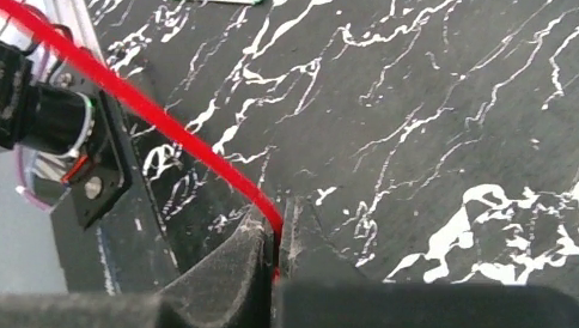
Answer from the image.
[request] How far back from the lens is the surface at x=92, y=152 (metres)? Number only.
[reply] 0.486
[request] Can you tell how far the surface at x=450, y=97 is from the camera (metres)? Number only.
[reply] 0.283
[request] distance camera the surface at x=11, y=283
Use metres. Number only.
[reply] 0.537
[request] What depth would a depth sensor at the camera report for the surface at x=19, y=110 (metres)? Number only.
[reply] 0.438
